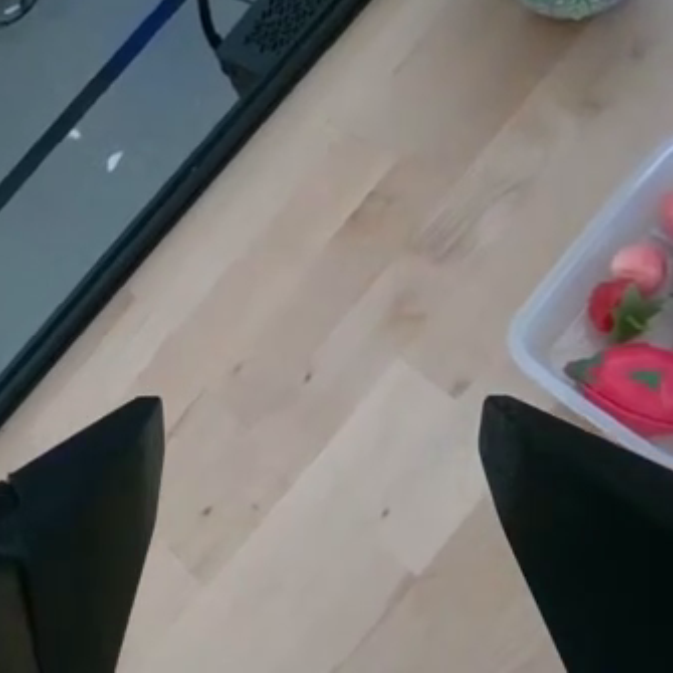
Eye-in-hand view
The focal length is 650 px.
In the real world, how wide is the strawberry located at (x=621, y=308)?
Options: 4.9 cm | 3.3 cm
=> 3.3 cm
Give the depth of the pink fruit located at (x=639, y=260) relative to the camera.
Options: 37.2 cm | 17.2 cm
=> 37.2 cm
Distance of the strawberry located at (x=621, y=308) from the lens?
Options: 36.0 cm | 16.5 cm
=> 36.0 cm
